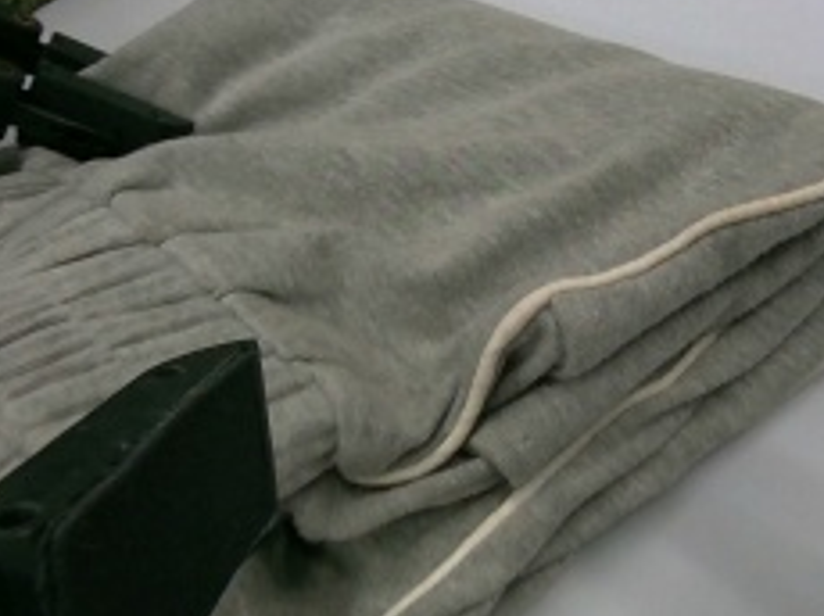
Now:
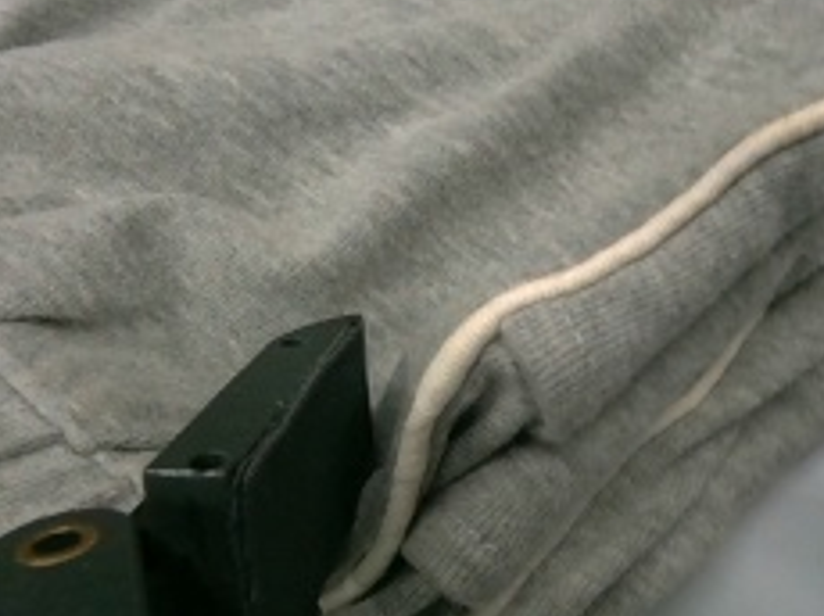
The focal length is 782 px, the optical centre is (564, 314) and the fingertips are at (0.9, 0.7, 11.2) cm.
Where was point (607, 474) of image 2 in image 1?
[602, 419]
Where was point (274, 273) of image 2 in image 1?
[409, 279]
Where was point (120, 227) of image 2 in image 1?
[313, 243]
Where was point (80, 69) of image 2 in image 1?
[301, 147]
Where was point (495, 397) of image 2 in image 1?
[538, 346]
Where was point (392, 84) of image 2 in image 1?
[493, 172]
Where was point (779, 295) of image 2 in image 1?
[723, 324]
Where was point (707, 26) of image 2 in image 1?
[699, 156]
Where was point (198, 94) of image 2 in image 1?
[371, 168]
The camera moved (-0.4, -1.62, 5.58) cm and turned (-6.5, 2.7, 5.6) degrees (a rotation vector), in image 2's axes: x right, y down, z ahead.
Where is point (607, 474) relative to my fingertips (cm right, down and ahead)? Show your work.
In image 1: (602, 419)
Lens distortion: small
With the camera's turn undone = (602, 419) rotated by (6.5, -2.7, -5.6) degrees = (571, 327)
Shift in y = 327 - 474 = -147 px
Pixels from centre = 327 - 314 = 13 px
Depth = (focal length * move down - pixels from centre * move ahead) / shift = (782 * (-1.62) - 13 * 5.58) / (-147) = (-1266.84 - 72.54) / (-147) = -1339.38 / (-147) = 9.1 cm
Right of the camera = (x - centre x) * depth / focal length = (607 - 564) * 9.1 / 782 = 0.5 cm
Down from the camera = (y - centre y) * depth / focal length = (474 - 314) * 9.1 / 782 = 1.9 cm
Offset = (right, down, depth) - fingertips = (0.5, 1.9, 9.1) - (0.9, 0.7, 11.2) = (-0.4, 1.2, -2.1) cm
Between the fingers? yes
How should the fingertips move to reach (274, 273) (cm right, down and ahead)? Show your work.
In image 1: (409, 279)
Lens distortion: small
With the camera's turn undone = (409, 279) rotated by (6.5, -2.7, -5.6) degrees = (361, 206)
Shift in x = 361 - 274 = 87 px
Pixels from centre = 361 - 564 = -203 px
Depth = (focal length * move right - pixels from centre * move ahead) / shift = (782 * (-0.4) - (-203) * 5.58) / 87 = (-312.8 - (-1132.74)) / 87 = 819.94 / 87 = 9.4 cm
Right of the camera = (x - centre x) * depth / focal length = (274 - 564) * 9.4 / 782 = -3.5 cm
Down from the camera = (y - centre y) * depth / focal length = (273 - 314) * 9.4 / 782 = -0.5 cm
Offset = (right, down, depth) - fingertips = (-3.5, -0.5, 9.4) - (0.9, 0.7, 11.2) = (-4.4, -1.2, -1.8) cm
Between the fingers? maybe
